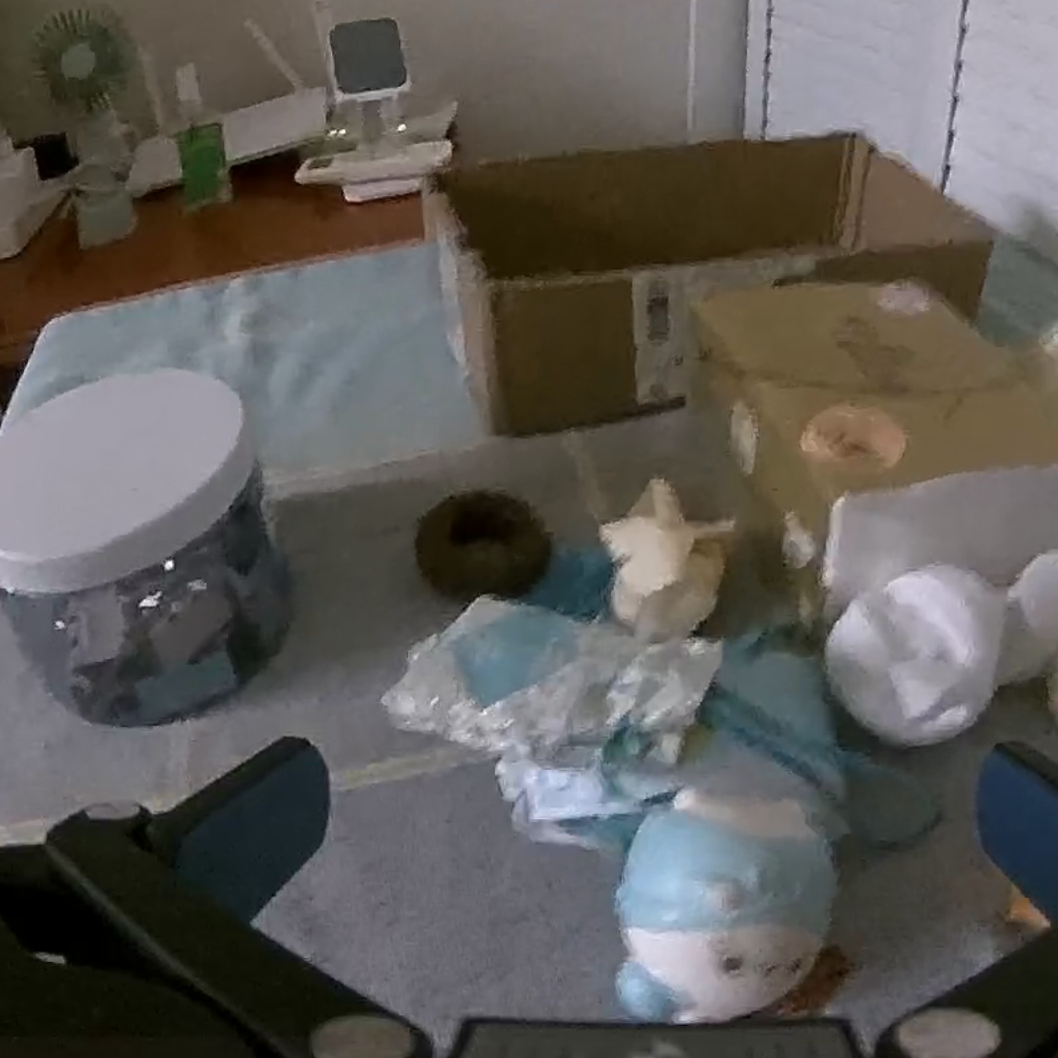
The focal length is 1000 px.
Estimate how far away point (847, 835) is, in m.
0.244
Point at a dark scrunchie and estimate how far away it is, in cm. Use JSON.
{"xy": [480, 539], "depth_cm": 33.5}
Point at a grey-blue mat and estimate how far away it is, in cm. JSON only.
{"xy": [427, 899], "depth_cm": 23.0}
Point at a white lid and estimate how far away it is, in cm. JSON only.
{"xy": [127, 539], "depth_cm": 23.7}
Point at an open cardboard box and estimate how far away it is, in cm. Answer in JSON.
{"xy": [707, 272], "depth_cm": 37.0}
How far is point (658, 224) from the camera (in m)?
0.491
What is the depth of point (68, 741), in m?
0.265
